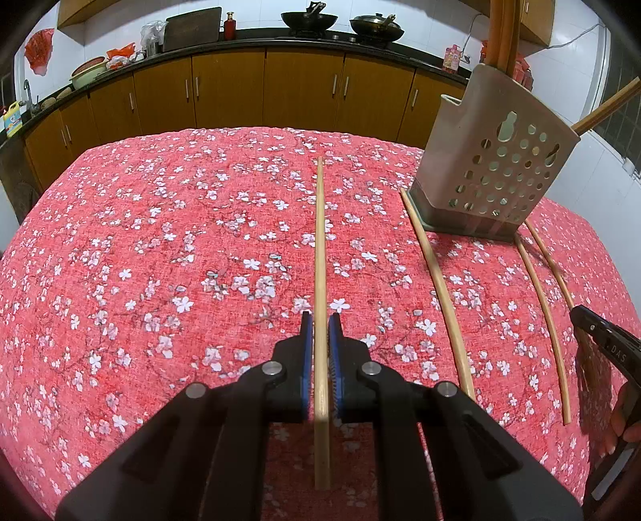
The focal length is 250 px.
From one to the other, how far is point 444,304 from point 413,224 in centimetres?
7.6

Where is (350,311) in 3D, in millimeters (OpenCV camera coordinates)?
(18, 29, 138)

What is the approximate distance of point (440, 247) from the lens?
183 millimetres

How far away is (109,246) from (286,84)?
120.1 cm

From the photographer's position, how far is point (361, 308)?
0.140m

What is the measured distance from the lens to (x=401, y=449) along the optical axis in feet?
0.142

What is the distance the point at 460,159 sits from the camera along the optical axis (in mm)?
142

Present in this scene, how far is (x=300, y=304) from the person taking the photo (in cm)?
13.7

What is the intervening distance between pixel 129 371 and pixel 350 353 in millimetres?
117

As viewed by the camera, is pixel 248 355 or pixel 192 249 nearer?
pixel 248 355

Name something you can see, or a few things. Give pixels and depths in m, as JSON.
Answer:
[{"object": "perforated beige plastic utensil holder", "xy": [492, 160], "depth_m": 0.137}, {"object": "red floral tablecloth", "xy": [160, 240], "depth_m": 0.152}, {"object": "bamboo chopstick", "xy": [320, 240], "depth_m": 0.166}]

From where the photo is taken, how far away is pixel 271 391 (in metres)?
0.067

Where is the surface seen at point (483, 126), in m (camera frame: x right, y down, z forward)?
(0.107, -0.089, 0.117)

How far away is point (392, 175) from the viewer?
242 millimetres

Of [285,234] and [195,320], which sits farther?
[285,234]

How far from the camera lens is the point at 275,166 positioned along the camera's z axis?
0.226m

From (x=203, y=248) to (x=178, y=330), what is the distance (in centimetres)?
6.0

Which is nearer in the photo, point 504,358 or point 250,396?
point 250,396
